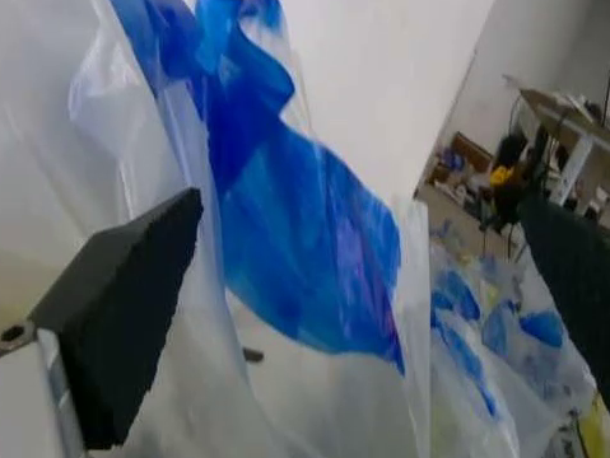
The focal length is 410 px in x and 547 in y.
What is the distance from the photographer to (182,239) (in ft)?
0.370

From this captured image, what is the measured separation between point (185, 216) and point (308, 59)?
0.915 feet

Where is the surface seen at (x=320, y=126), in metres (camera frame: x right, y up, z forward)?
(0.017, 0.078, 0.413)

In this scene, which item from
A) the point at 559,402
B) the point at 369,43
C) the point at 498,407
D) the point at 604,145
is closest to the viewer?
the point at 369,43

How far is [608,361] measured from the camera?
8.9 cm

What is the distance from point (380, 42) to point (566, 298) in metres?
0.356

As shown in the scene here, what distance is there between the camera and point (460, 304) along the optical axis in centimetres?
72.8

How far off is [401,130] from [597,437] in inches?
18.17

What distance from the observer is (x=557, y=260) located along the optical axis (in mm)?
105

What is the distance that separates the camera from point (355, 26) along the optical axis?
0.388 m

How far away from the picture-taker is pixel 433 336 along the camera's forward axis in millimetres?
592

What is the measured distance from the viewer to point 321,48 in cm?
37.3

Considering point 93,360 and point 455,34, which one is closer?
point 93,360

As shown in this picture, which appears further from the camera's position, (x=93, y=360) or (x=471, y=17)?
(x=471, y=17)

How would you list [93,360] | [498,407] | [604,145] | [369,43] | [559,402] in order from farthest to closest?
[604,145] > [559,402] > [498,407] > [369,43] > [93,360]

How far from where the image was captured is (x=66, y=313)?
0.249ft

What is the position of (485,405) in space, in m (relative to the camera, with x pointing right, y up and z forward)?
(0.230, -0.167, 0.518)

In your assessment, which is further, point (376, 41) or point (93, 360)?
point (376, 41)

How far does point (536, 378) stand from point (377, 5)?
63.9cm

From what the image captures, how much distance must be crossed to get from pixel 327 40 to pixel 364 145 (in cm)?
12.6

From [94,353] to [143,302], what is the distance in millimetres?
17

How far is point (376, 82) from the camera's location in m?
0.443

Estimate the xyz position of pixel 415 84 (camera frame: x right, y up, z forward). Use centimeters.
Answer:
(13.6, 13.2, 49.0)
